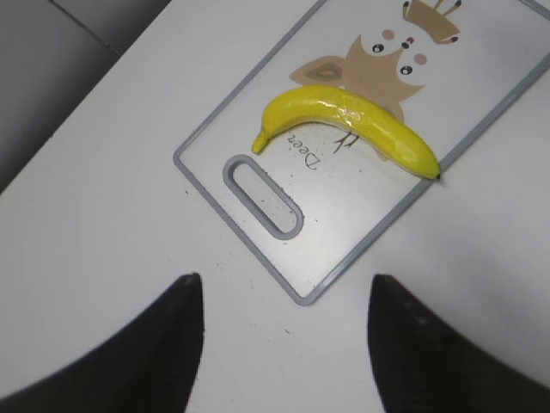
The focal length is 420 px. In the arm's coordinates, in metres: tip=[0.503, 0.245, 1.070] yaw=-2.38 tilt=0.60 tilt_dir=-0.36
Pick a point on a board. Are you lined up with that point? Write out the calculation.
Board: pixel (284, 259)
Going straight down, the gripper lands at: (367, 276)
Offset right in the image ≈ -0.080 m
Offset up in the image ≈ 0.015 m
Image right, in the arm's axes = (cos(yaw), sin(yaw)) = (cos(-2.38), sin(-2.38)) = (-0.724, -0.690)
Image up, in the arm's axes = (-sin(yaw), cos(yaw)) = (0.690, -0.724)
Move = offset right × image right + offset up × image up = -0.080 × (-0.724, -0.690) + 0.015 × (0.690, -0.724) = (0.068, 0.044) m
New position = tip + move = (0.503, 0.245) + (0.068, 0.044) = (0.571, 0.289) m
Length of the move = √(0.068² + 0.044²) = 0.081 m
Lined up (within 0.02 m)? 0.081 ≥ 0.02, so no
